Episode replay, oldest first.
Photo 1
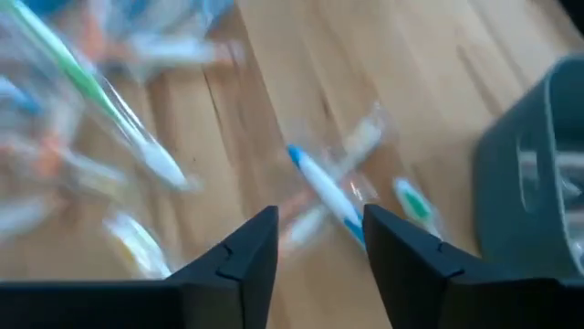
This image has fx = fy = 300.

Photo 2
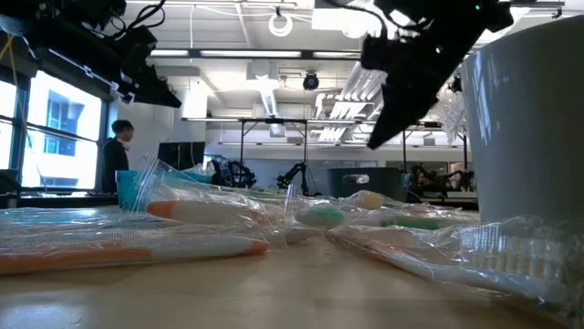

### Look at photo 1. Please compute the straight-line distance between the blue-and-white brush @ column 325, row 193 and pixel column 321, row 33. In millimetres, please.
About 145 millimeters.

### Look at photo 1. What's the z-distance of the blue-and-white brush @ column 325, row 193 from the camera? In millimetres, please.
About 208 millimeters.

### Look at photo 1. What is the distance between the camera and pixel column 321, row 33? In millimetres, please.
About 259 millimeters.

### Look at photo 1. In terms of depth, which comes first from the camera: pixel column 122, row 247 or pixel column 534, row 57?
Pixel column 122, row 247.

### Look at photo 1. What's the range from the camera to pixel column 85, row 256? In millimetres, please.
About 183 millimeters.

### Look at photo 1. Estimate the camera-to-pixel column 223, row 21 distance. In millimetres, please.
About 250 millimeters.

